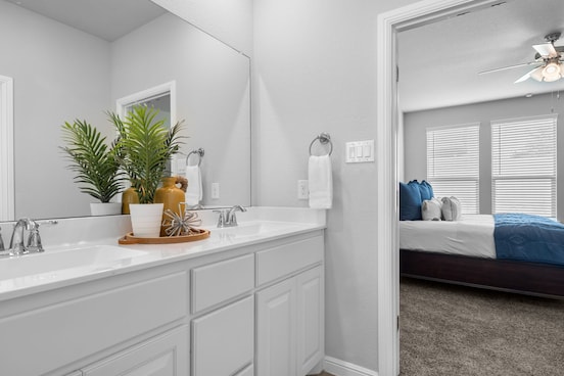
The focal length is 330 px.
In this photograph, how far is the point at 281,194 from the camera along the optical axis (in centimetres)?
211

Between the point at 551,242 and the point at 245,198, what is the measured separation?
2.81 meters

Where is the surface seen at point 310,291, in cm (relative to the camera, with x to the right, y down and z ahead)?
(15, 55, 175)

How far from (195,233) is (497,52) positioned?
12.6 feet

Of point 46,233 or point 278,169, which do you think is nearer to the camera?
point 46,233

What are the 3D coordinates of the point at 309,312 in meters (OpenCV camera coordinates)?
(0.14, 0.65, 1.73)

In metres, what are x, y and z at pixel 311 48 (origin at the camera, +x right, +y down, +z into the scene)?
(0.17, -0.84, 1.98)

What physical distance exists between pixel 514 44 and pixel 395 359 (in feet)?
11.1

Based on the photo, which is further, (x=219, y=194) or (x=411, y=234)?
(x=411, y=234)

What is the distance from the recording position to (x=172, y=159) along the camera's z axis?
66.5 inches

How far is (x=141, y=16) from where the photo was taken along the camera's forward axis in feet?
5.04

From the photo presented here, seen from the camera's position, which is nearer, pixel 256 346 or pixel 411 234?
pixel 256 346

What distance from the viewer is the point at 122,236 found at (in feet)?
4.69

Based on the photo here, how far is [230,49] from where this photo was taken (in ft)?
6.78

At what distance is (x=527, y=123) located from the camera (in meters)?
5.21

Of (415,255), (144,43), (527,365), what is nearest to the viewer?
(144,43)

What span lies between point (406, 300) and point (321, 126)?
2.04 meters

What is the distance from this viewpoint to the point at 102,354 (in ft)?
2.70

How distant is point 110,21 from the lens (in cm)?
143

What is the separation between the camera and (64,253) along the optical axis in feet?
3.61

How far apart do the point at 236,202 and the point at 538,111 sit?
5374 millimetres

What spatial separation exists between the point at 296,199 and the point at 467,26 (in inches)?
94.6

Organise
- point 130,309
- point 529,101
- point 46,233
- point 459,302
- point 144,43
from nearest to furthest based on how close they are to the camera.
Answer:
1. point 130,309
2. point 46,233
3. point 144,43
4. point 459,302
5. point 529,101
